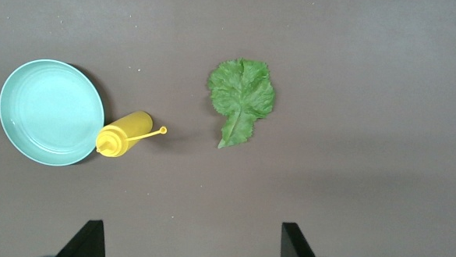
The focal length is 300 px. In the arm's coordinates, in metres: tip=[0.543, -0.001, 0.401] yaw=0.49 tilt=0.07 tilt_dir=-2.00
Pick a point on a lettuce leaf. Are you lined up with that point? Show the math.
Lettuce leaf: at (240, 98)
Where the gripper would land: (220, 116)
Error right in the picture ≈ 0.036 m
Error up in the picture ≈ 0.035 m
Picture right, in the arm's axes = (cos(yaw), sin(yaw)) = (cos(0.49), sin(0.49)) = (0.882, 0.471)
Picture up, in the arm's axes = (-sin(yaw), cos(yaw)) = (-0.471, 0.882)
Move = error right · picture right + error up · picture up = 0.036 · (0.882, 0.471) + 0.035 · (-0.471, 0.882) = (0.015, 0.048) m
New position = tip + move = (0.543, -0.001) + (0.015, 0.048) = (0.558, 0.047) m
Distance to move = √(0.015² + 0.048²) = 0.050 m
Lined up (within 0.02 m)? 0.050 ≥ 0.02, so no
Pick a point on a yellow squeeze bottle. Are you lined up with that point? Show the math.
Yellow squeeze bottle: at (123, 135)
Where the gripper would land: (220, 116)
Error right in the picture ≈ -0.136 m
Error up in the picture ≈ -0.006 m
Picture right, in the arm's axes = (cos(yaw), sin(yaw)) = (cos(0.49), sin(0.49)) = (0.882, 0.471)
Picture up, in the arm's axes = (-sin(yaw), cos(yaw)) = (-0.471, 0.882)
Move = error right · picture right + error up · picture up = -0.136 · (0.882, 0.471) + (-0.006) · (-0.471, 0.882) = (-0.117, -0.069) m
New position = tip + move = (0.543, -0.001) + (-0.117, -0.069) = (0.426, -0.070) m
Distance to move = √((-0.117)² + (-0.069)²) = 0.136 m
Lined up (within 0.02 m)? 0.136 ≥ 0.02, so no
